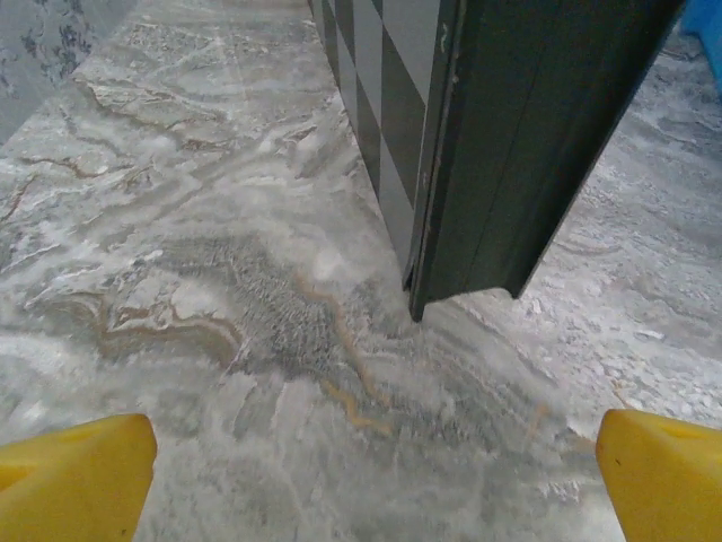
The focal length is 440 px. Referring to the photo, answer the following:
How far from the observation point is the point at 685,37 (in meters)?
0.263

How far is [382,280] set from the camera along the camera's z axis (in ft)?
0.576

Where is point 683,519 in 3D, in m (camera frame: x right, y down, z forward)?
(0.050, 0.039, 0.069)

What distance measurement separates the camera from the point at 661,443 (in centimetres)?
7.3

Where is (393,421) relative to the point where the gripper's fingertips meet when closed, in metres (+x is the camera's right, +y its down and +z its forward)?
(0.008, 0.015, 0.053)

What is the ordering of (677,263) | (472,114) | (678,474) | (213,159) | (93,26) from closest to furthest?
(678,474), (472,114), (677,263), (213,159), (93,26)

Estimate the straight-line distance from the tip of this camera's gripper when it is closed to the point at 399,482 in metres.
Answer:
0.054

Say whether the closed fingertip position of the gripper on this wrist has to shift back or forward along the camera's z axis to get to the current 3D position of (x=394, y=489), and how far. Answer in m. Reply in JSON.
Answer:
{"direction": "forward", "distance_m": 0.042}

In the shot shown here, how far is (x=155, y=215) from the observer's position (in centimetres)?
19.6

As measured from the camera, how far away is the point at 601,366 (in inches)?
6.10

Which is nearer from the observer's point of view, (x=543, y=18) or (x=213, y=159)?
(x=543, y=18)

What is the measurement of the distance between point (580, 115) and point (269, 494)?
0.444 feet

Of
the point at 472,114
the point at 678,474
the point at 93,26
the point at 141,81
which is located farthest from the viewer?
the point at 93,26

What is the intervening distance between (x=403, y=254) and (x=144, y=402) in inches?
4.13

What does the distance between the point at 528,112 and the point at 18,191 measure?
0.742 ft

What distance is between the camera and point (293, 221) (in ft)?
0.631

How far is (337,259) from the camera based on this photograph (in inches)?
7.15

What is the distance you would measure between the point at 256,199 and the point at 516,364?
0.129 metres

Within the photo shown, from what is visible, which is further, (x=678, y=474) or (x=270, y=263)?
(x=270, y=263)

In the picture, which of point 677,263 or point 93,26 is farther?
point 93,26

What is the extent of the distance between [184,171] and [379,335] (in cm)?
12.6

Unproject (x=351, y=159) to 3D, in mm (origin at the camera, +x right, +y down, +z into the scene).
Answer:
(-7, -54, 212)

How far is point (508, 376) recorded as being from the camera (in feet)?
0.504

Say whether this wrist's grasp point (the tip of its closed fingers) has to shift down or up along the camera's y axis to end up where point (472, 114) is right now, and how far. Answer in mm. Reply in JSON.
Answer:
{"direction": "up", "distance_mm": 69}

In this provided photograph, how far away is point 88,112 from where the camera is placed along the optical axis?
0.235 meters

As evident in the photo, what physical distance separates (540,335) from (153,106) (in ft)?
0.735

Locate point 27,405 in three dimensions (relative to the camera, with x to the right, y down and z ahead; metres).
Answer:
(-0.117, 0.046, 0.151)
